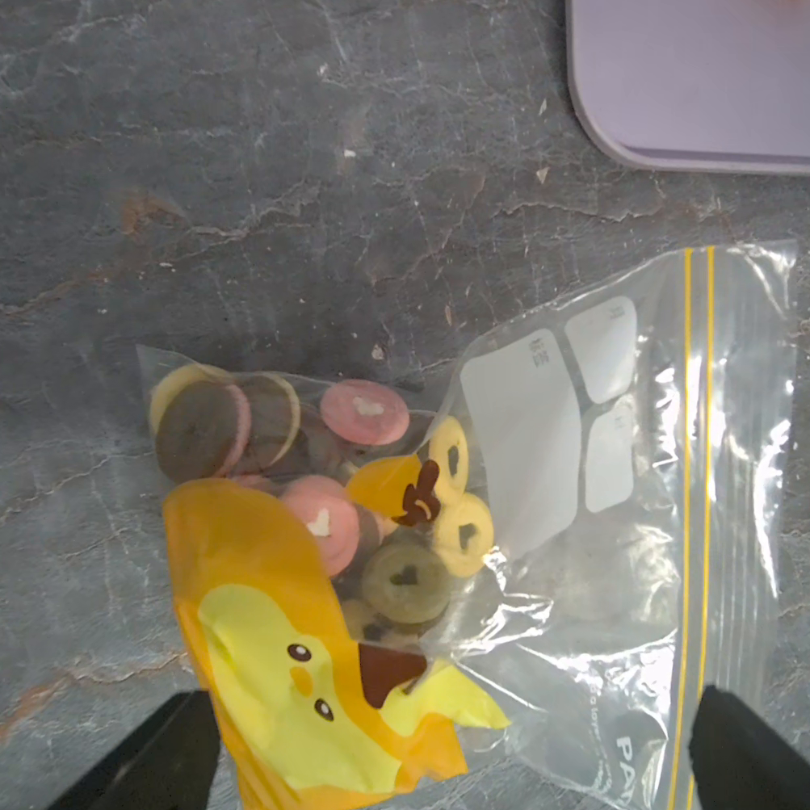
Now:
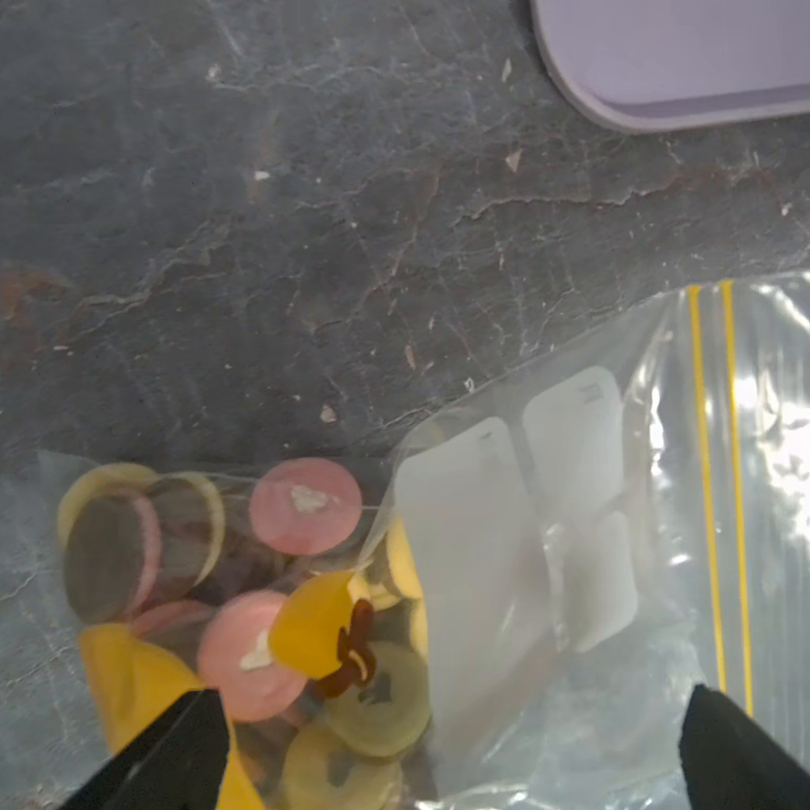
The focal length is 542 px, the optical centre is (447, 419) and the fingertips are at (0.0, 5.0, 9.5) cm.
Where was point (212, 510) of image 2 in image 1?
[292, 402]
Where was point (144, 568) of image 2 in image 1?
[237, 437]
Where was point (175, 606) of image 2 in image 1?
[253, 478]
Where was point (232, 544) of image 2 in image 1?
[303, 434]
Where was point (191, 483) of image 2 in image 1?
[273, 380]
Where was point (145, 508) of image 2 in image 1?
[238, 392]
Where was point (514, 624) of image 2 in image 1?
[546, 484]
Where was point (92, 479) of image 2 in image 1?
[188, 370]
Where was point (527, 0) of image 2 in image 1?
[564, 58]
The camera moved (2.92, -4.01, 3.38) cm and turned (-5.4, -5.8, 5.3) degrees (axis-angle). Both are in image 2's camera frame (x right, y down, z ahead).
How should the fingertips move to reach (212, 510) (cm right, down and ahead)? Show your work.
In image 1: (292, 402)
Lens distortion: small
Without the rotation = (292, 402) rotated by (5.4, 5.8, -5.3) degrees = (346, 363)
Disparity in y = 363 − 510 = -147 px
Pixels from centre = 363 − 419 = -56 px
Depth = (focal length × move down − pixels from centre × move ahead) / disparity = (542 × (-4.01) − (-56) × 3.38) / (-147) = (-2173.42 − (-189.28)) / (-147) = -1984.14 / (-147) = 13.5 cm
Right of the camera ≈ -5.8 cm
Down from the camera ≈ 2.1 cm
From the fingertips = (right, down, depth) − fingertips = (-5.8, 2.1, 13.5) − (0.0, 5.0, 9.5) = (-5.8, -2.9, 4.0) cm
Between the fingers? no
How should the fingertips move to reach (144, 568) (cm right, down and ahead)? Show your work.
In image 1: (237, 437)
Lens distortion: small
Without the rotation = (237, 437) rotated by (5.4, 5.8, -5.3) degrees = (298, 402)
Disparity in y = 402 − 568 = -166 px
Pixels from centre = 402 − 419 = -17 px
Depth = (focal length × move down − pixels from centre × move ahead) / disparity = (542 × (-4.01) − (-17) × 3.38) / (-166) = (-2173.42 − (-57.46)) / (-166) = -2115.96 / (-166) = 12.7 cm
Right of the camera ≈ -7.1 cm
Down from the camera ≈ 3.3 cm
From the fingertips = (right, down, depth) − fingertips = (-7.1, 3.3, 12.7) − (0.0, 5.0, 9.5) = (-7.1, -1.7, 3.2) cm
Between the fingers? no
